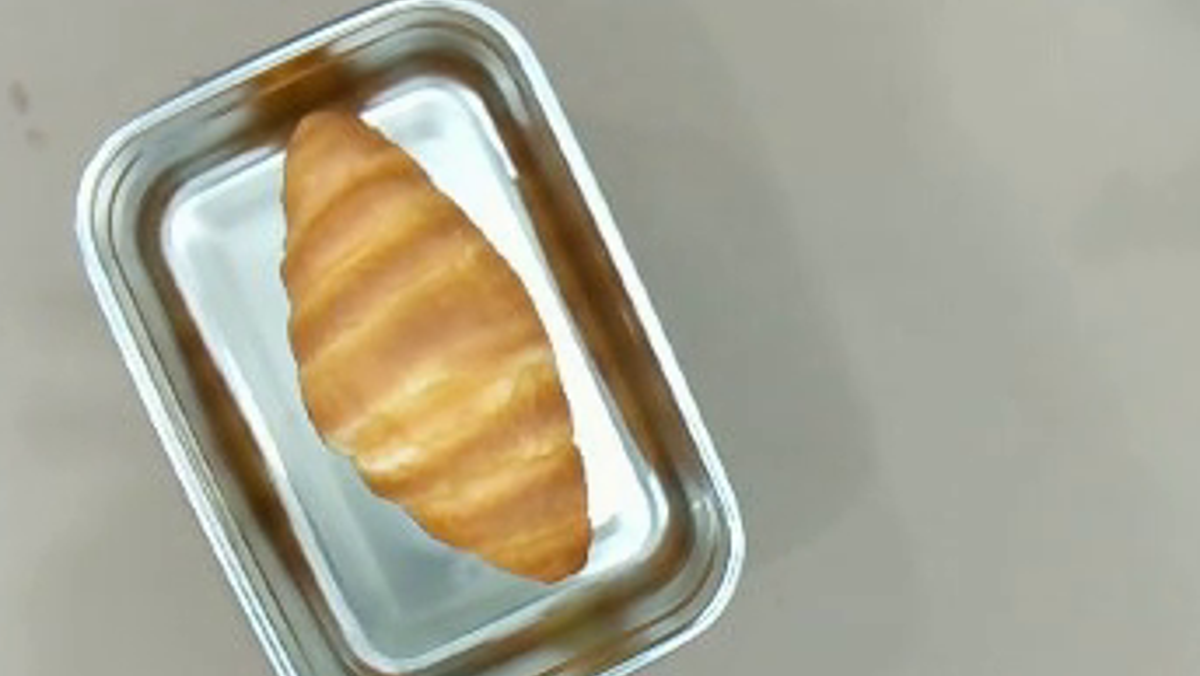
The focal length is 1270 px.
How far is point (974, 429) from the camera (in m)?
0.39
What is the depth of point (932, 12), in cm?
37.9
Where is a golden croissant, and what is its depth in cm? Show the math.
Position in the image: (421, 348)
Edges: (341, 115), (489, 560)
Size in the image = sqrt((489 - 341)^2 + (560 - 115)^2) = 469 px
Physical size ≈ 13.1 cm
Depth = focal length * physical size / size in the image = 1270 * 13.1 / 469 = 35.5 cm
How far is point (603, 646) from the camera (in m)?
0.37
